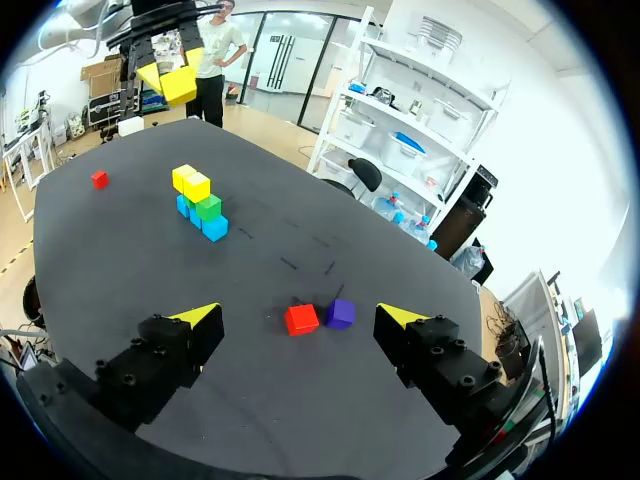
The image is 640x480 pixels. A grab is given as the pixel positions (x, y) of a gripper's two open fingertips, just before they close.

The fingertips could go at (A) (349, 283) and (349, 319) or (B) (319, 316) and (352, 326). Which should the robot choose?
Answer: B

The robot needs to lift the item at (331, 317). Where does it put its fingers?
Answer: [[329, 301], [344, 334]]

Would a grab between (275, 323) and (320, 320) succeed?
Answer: Yes

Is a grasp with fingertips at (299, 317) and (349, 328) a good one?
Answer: No

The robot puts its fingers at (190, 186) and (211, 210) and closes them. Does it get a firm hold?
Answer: No

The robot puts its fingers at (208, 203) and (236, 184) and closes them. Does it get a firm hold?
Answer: No

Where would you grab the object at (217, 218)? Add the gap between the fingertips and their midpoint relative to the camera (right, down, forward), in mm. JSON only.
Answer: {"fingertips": [[171, 197], [221, 192]], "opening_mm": 80, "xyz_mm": [-167, -58, 289]}

